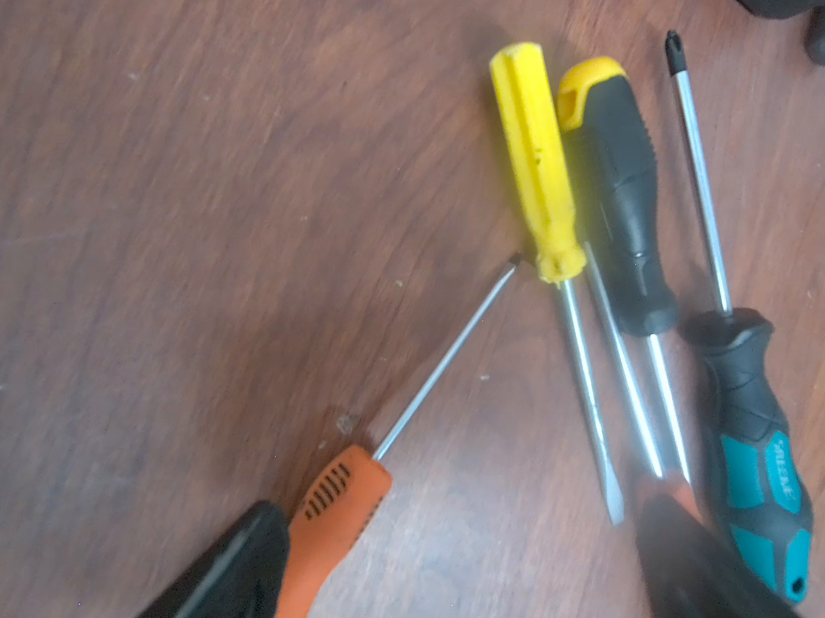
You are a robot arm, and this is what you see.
Would pushing the teal-and-black-handled screwdriver @ (757, 500) away from the slim yellow-handled screwdriver @ (517, 66) send it rightward in this image? Answer: yes
If the slim yellow-handled screwdriver @ (517, 66) tows the teal-and-black-handled screwdriver @ (757, 500) behind it, which way is the pair heading in the image, right or left? Answer: left
